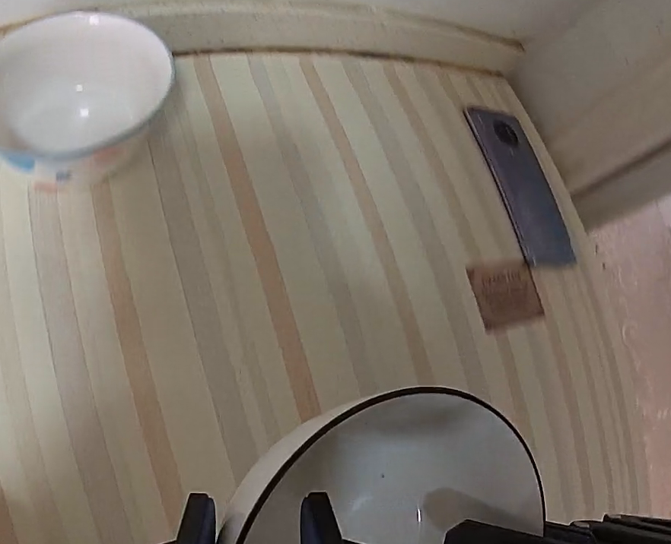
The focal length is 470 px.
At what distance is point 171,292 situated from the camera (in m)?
0.25

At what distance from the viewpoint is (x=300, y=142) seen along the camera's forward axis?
0.32 metres

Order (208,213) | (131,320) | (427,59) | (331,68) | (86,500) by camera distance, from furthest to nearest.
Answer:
(427,59) → (331,68) → (208,213) → (131,320) → (86,500)

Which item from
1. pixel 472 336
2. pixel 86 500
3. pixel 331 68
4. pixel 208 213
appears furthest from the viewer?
pixel 331 68

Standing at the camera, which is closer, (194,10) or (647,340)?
(194,10)

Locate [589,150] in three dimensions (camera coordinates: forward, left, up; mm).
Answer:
(435, -271, 143)

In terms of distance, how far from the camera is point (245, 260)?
0.897ft

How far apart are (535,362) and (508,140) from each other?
0.691 feet

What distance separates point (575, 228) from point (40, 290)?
1.454ft

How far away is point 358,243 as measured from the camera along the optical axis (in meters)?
0.31

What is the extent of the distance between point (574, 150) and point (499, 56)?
12.3 centimetres

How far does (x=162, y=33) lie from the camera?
29.9cm

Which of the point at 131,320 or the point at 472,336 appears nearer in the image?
the point at 131,320

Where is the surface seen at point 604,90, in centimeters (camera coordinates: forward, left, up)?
(39.8, -27.8, 20.1)

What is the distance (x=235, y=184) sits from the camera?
292mm

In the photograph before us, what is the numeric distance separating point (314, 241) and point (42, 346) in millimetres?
173

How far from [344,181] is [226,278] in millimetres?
113

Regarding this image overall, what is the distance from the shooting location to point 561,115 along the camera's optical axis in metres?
0.45

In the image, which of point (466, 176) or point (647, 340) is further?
point (647, 340)

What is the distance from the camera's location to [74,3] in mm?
249

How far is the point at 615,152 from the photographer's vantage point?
0.41 m

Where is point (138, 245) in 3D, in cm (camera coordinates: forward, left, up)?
(25.3, 11.1, 1.9)

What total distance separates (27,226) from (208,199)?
112 millimetres
